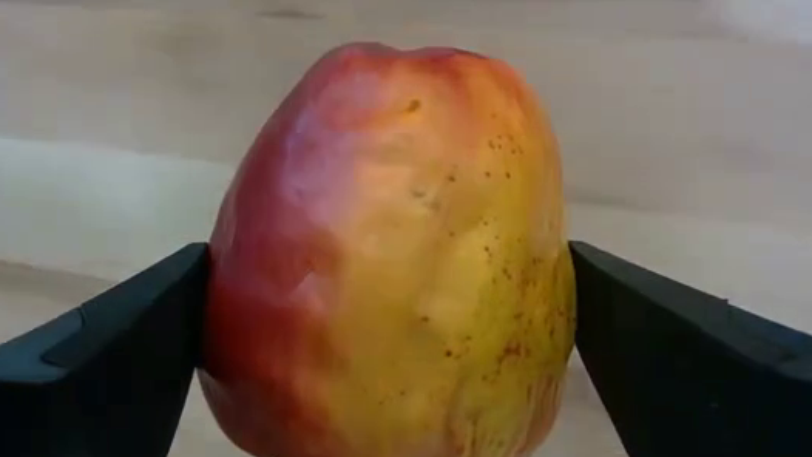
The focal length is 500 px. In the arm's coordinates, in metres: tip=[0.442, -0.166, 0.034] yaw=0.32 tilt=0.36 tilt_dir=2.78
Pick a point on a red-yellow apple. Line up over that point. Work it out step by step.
Red-yellow apple: pixel (385, 266)
Spot straight below the gripper: (400, 273)
Gap right in the image ≈ 0.003 m
Gap up in the image ≈ 0.010 m
Image right, in the arm's axes = (cos(yaw), sin(yaw)) = (cos(0.32), sin(0.32)) = (0.949, 0.315)
Image up, in the arm's axes = (-sin(yaw), cos(yaw)) = (-0.315, 0.949)
Move = gap right · image right + gap up · image up = 0.003 · (0.949, 0.315) + 0.010 · (-0.315, 0.949) = (0.000, 0.010) m
Goal = tip + move = (0.442, -0.166) + (0.000, 0.010) = (0.442, -0.156) m
Distance to move = √(0.000² + 0.010²) = 0.010 m
Lined up before the move (within 0.02 m)? 0.010 < 0.02, so yes
